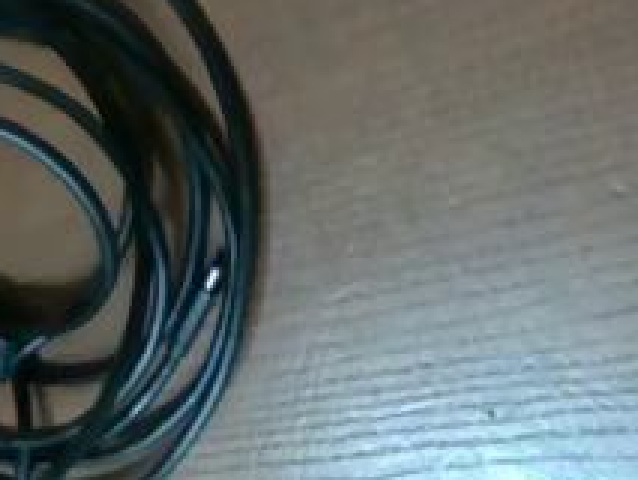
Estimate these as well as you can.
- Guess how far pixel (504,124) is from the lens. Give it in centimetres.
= 23.0
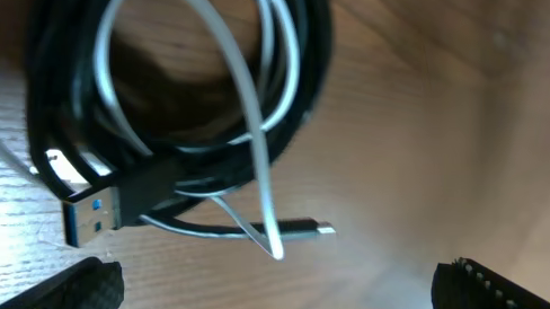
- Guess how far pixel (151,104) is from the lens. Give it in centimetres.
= 14.3
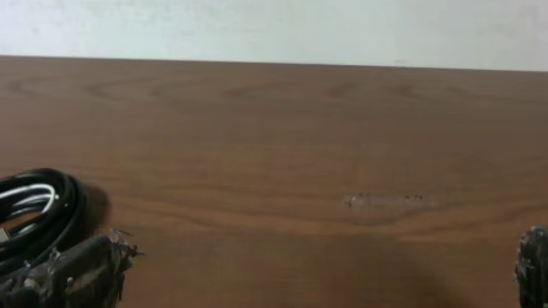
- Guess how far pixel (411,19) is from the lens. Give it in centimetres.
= 54.3
